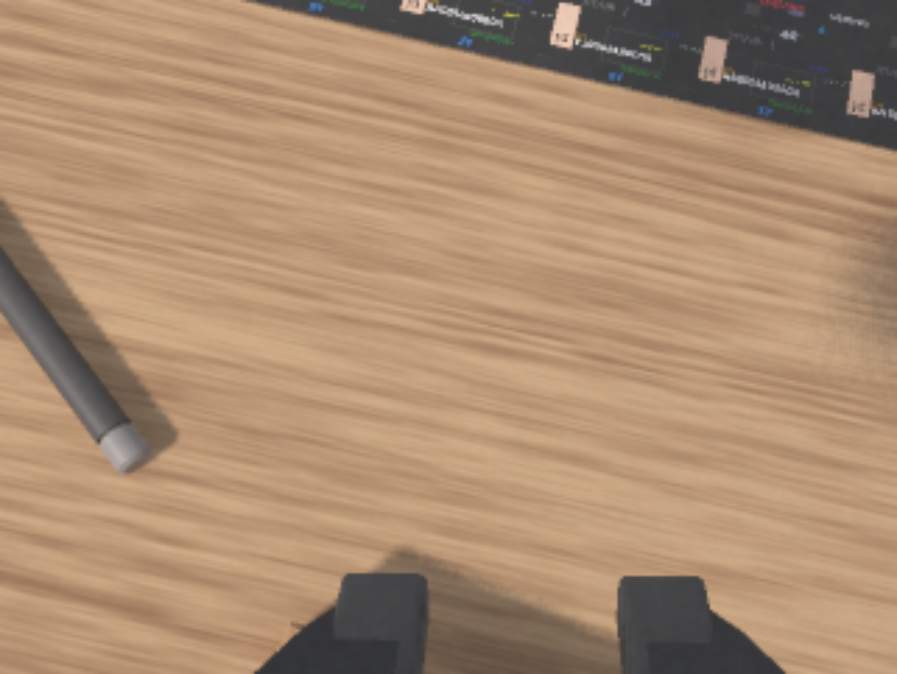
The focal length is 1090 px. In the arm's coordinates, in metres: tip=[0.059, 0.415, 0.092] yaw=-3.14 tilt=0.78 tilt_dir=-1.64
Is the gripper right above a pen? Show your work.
Pen: at (34, 325)
Going straight down, the gripper lands at: (483, 625)
Error right in the picture ~ -0.111 m
Error up in the picture ~ 0.068 m
Picture right, in the arm's axes = (cos(yaw), sin(yaw)) = (cos(-3.14), sin(-3.14)) = (-1.000, -0.002)
Picture up, in the arm's axes = (-sin(yaw), cos(yaw)) = (0.002, -1.000)
Move = error right * picture right + error up * picture up = -0.111 * (-1.000, -0.002) + 0.068 * (0.002, -1.000) = (0.111, -0.068) m
New position = tip + move = (0.059, 0.415) + (0.111, -0.068) = (0.170, 0.347) m
Distance to move = sqrt(0.111**2 + (-0.068)**2) = 0.130 m
Lined up (within 0.02 m)? 0.130 >= 0.02, so no
